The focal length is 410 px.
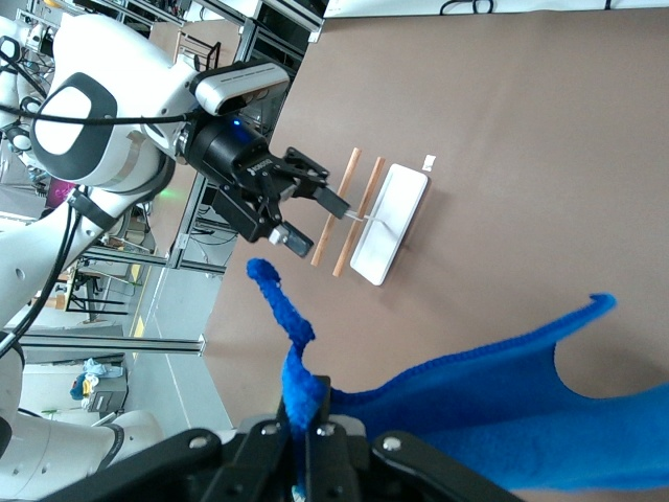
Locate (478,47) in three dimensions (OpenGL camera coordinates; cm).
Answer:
(25.9, 37.7, -73.8)

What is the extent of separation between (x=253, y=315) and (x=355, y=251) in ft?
1.550

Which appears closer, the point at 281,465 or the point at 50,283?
the point at 281,465

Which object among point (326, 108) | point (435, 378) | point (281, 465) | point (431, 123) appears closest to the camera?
point (281, 465)

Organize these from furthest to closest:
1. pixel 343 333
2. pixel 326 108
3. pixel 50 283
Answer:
pixel 326 108 > pixel 343 333 > pixel 50 283

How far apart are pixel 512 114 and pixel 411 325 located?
0.399m

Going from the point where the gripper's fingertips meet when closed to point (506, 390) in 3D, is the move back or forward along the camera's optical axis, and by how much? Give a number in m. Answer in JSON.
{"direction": "forward", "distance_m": 0.027}

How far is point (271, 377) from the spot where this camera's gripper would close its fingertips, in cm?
96.4

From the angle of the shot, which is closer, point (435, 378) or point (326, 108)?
point (435, 378)

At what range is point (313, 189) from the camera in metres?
0.506

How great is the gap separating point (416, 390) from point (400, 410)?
0.011m

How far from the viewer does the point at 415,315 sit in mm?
737

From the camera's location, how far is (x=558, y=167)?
58.7 centimetres

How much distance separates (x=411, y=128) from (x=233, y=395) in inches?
36.08

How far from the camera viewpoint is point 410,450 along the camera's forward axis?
0.107 m

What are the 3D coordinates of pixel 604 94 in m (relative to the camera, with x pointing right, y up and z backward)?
(0.370, 0.218, -0.554)

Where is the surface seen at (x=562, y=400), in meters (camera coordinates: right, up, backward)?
(0.112, -0.073, -0.199)

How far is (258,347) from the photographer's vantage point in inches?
45.31

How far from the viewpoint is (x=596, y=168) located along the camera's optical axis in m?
0.545

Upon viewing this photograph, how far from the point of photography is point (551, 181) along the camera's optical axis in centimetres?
59.2

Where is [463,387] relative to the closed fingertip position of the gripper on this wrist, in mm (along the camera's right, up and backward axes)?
(69, -2, -21)

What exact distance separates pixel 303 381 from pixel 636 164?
556 millimetres

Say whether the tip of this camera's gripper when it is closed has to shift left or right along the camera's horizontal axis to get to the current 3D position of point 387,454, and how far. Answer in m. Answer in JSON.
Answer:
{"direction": "right", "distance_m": 0.024}

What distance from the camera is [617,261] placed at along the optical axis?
0.507 m

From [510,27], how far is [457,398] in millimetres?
725

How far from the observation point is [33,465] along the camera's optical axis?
0.456 meters

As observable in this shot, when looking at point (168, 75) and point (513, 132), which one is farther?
point (513, 132)
